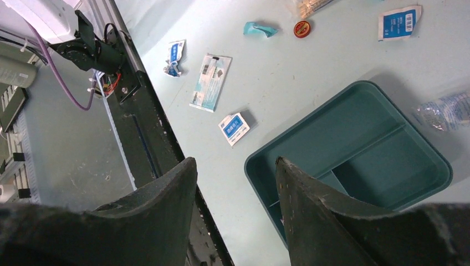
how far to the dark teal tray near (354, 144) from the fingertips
237mm from the fingertips.
